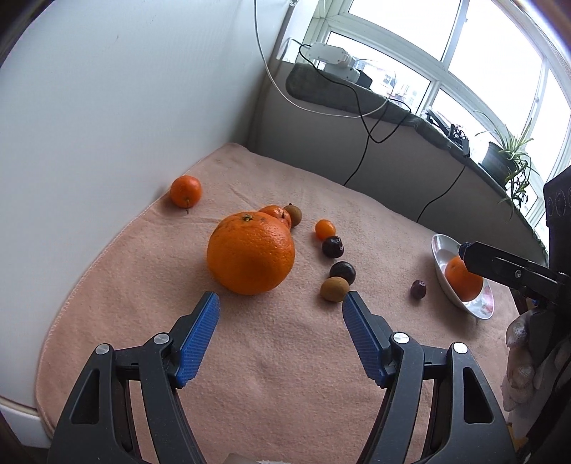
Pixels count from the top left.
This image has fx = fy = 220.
A box must be placed so both the dark fruit at pixel <418, 288> and the big orange at pixel <251, 252> are to its right in the image. Which one should it sit just beside, the big orange at pixel <251, 252> or the dark fruit at pixel <418, 288>?

the big orange

If the big orange at pixel <251, 252> and the dark fruit at pixel <418, 288> traded places in a tray, with the big orange at pixel <251, 252> moving to where the dark fruit at pixel <418, 288> is, which way in the image would the big orange at pixel <251, 252> move, left or right?

right

